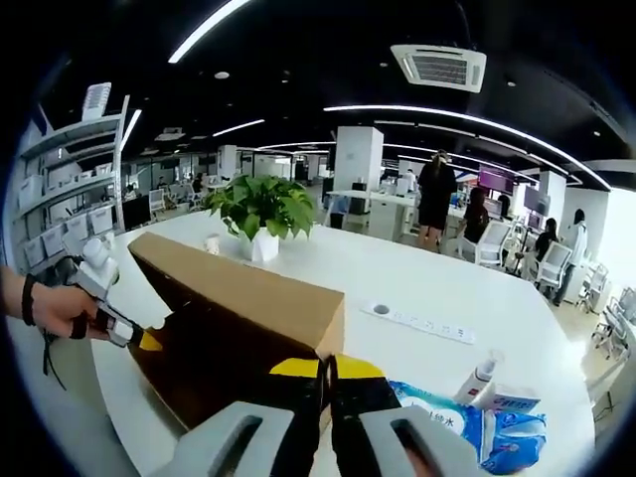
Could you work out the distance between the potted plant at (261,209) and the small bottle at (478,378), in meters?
0.663

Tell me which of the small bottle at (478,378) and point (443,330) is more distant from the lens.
point (443,330)

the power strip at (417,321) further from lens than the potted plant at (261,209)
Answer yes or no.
No

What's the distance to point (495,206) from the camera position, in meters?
2.435

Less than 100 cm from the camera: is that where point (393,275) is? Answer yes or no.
Yes

